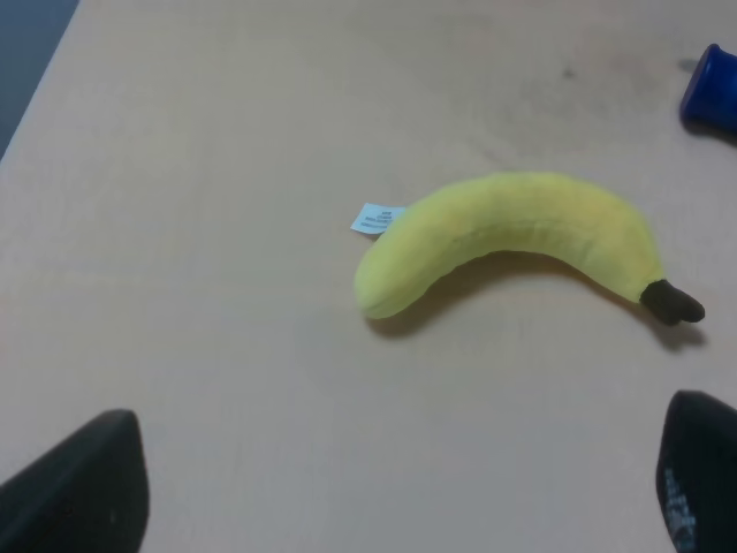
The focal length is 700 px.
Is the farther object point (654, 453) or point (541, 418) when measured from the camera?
point (541, 418)

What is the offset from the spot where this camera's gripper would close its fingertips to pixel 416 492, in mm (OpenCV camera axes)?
(17, 73, 218)

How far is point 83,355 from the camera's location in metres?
0.373

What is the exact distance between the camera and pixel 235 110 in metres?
0.471

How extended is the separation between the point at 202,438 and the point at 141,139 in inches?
15.04

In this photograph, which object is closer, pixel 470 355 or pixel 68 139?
pixel 470 355

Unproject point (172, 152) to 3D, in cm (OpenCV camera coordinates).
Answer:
(-13.0, -8.2, 44.9)

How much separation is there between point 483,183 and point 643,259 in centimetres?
9.5

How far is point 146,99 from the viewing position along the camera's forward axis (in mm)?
472

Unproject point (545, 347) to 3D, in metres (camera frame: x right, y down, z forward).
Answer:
(0.094, 0.037, 0.387)

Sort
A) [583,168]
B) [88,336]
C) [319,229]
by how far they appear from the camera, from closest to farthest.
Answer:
[88,336]
[319,229]
[583,168]

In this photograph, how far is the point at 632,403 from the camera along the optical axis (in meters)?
0.372

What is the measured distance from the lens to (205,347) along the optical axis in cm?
37.8

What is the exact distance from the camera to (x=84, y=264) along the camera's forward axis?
15.86 inches

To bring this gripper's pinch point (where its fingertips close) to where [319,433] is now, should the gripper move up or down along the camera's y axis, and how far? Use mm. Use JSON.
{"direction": "down", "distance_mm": 48}

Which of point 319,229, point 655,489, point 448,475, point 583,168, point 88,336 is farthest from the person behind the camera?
point 583,168

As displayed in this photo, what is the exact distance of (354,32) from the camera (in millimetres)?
518

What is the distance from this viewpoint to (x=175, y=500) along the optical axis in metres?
0.100

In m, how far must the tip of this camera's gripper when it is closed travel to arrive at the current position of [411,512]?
0.228

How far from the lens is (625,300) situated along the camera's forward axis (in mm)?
405

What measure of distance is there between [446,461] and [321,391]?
0.241ft

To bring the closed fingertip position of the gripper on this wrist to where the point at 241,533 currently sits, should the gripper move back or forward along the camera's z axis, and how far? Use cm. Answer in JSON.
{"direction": "forward", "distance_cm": 20.5}

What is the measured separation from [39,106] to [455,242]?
0.964 ft

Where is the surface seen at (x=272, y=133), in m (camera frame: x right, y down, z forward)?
(-0.068, -0.097, 0.462)

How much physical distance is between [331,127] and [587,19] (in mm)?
226

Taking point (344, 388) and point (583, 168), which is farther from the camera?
point (583, 168)

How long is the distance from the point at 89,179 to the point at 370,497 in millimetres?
260
